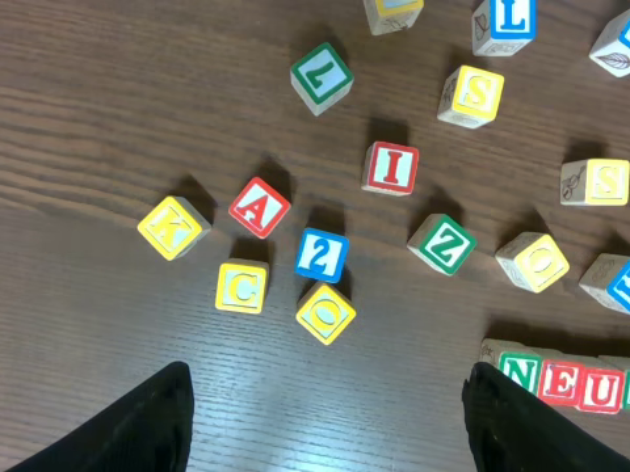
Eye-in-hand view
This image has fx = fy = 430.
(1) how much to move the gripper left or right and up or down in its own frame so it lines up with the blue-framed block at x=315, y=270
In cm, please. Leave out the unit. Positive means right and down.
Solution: -0.6, 6.8
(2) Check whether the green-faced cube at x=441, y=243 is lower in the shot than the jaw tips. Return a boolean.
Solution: False
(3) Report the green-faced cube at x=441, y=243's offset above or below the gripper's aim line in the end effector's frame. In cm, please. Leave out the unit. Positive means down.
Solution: 5.4
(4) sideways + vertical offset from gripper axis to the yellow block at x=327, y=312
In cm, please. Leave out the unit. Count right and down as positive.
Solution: 0.2, 9.4
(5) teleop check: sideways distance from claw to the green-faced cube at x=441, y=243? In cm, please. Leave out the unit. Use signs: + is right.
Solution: 7.6
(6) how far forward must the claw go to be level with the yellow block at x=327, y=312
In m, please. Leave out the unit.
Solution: 0.156
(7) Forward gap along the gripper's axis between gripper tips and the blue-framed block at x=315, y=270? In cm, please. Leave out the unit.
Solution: 16.5
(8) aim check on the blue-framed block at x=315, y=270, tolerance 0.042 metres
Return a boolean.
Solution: False
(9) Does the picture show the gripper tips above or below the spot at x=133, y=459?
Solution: Above
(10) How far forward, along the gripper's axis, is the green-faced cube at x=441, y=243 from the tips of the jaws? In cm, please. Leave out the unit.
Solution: 17.7
